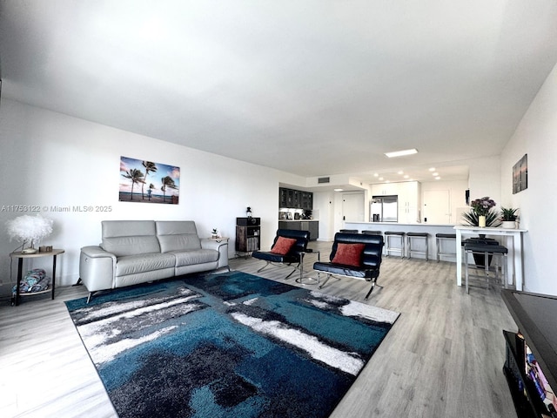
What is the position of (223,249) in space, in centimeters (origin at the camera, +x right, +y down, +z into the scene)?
(-109, 80, 460)

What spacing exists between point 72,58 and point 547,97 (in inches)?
190

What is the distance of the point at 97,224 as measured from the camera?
3965mm

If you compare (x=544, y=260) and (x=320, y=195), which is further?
(x=320, y=195)

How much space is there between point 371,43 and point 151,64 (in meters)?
2.07

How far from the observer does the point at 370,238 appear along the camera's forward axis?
3.95 m

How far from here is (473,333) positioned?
2.28 meters

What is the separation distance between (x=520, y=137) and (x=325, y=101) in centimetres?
313

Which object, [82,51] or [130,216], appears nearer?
[82,51]

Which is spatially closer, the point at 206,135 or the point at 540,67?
the point at 540,67

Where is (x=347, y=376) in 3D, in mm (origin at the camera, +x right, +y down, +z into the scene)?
(495, 1198, 1661)

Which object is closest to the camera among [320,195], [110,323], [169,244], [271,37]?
[271,37]

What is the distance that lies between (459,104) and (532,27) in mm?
1268

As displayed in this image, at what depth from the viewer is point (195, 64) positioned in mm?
2316

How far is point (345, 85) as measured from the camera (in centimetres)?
261

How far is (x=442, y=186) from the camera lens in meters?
8.29

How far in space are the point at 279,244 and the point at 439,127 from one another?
11.2 feet

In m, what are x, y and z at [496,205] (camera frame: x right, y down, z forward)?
(4.93, -0.09, 5.25)

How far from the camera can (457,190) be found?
8.04 metres

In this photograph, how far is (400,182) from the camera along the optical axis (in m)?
8.32

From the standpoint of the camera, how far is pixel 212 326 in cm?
239

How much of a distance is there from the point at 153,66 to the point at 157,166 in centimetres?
271

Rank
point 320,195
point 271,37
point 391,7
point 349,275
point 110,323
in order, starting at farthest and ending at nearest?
point 320,195
point 349,275
point 110,323
point 271,37
point 391,7
